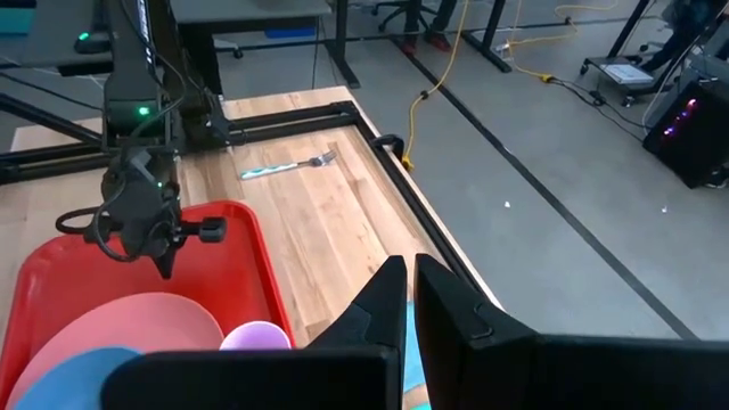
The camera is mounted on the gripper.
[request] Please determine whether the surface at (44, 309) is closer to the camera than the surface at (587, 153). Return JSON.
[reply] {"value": true}
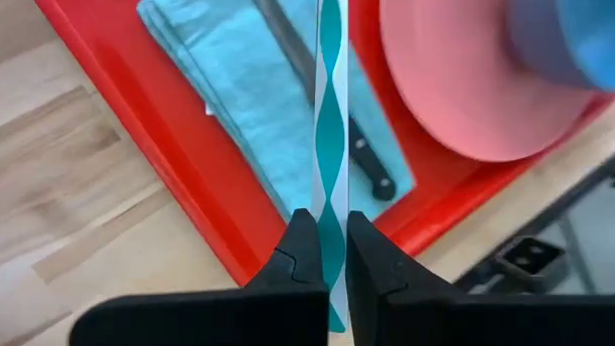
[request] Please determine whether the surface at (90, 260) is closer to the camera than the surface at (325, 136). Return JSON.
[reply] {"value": false}
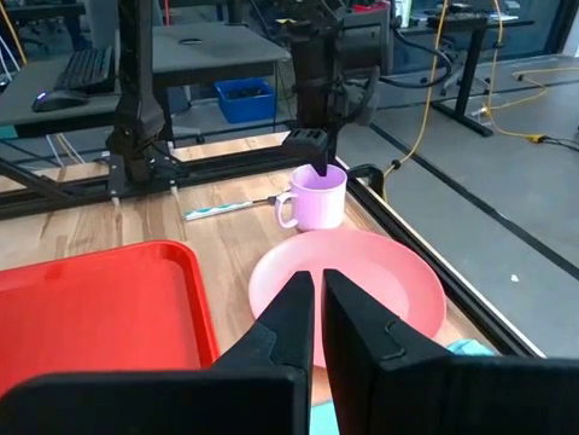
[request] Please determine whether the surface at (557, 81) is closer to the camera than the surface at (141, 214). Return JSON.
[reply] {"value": false}
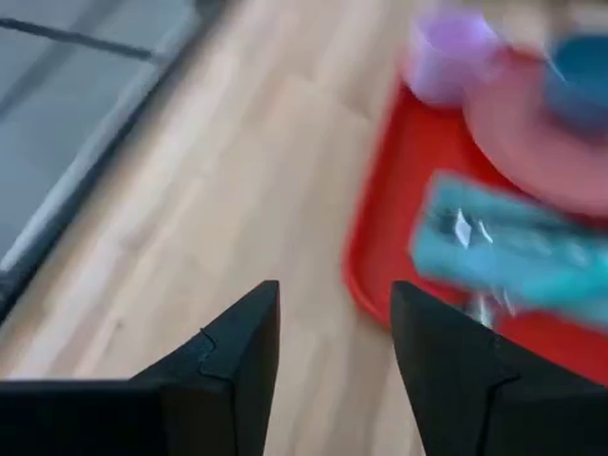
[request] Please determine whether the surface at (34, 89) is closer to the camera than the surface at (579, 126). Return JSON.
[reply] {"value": false}
